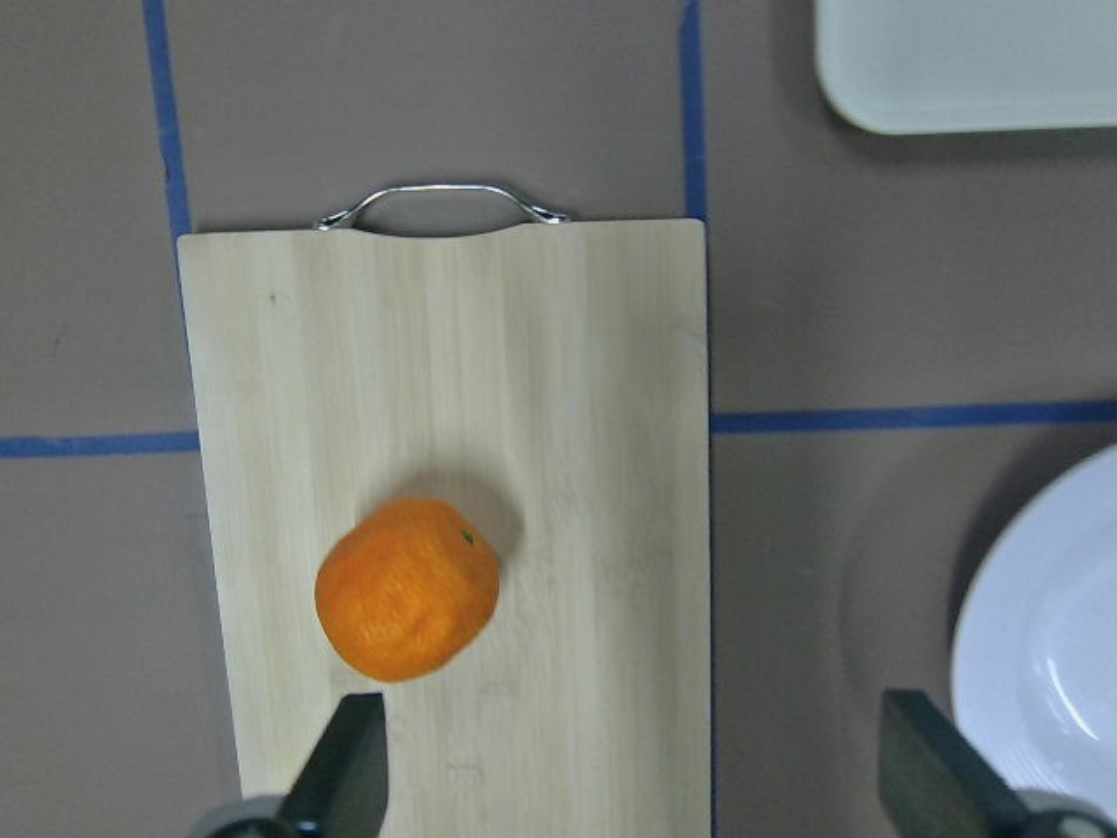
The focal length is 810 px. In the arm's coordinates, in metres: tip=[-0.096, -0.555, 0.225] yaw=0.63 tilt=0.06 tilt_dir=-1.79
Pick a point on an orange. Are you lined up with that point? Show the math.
Orange: at (409, 585)
Spot straight below the gripper: (615, 473)
Offset right in the picture ≈ -0.083 m
Offset up in the picture ≈ -0.030 m
Picture right, in the arm's axes = (cos(yaw), sin(yaw)) = (cos(0.63), sin(0.63)) = (0.808, 0.589)
Picture up, in the arm's axes = (-sin(yaw), cos(yaw)) = (-0.589, 0.808)
Move = offset right × picture right + offset up × picture up = -0.083 × (0.808, 0.589) + (-0.030) × (-0.589, 0.808) = (-0.049, -0.073) m
Target = tip + move = (-0.096, -0.555) + (-0.049, -0.073) = (-0.145, -0.628) m
Distance to move = √((-0.049)² + (-0.073)²) = 0.088 m
Lined up (within 0.02 m)? 0.088 ≥ 0.02, so no
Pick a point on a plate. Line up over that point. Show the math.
Plate: at (1034, 680)
Spot straight below the gripper: (615, 473)
Offset right in the picture ≈ 0.200 m
Offset up in the picture ≈ -0.106 m
Picture right, in the arm's axes = (cos(yaw), sin(yaw)) = (cos(0.63), sin(0.63)) = (0.808, 0.589)
Picture up, in the arm's axes = (-sin(yaw), cos(yaw)) = (-0.589, 0.808)
Move = offset right × picture right + offset up × picture up = 0.200 × (0.808, 0.589) + (-0.106) × (-0.589, 0.808) = (0.224, 0.032) m
Target = tip + move = (-0.096, -0.555) + (0.224, 0.032) = (0.128, -0.523) m
Distance to move = √(0.224² + 0.032²) = 0.226 m
Already lined up (within 0.02 m)? 0.226 ≥ 0.02, so no
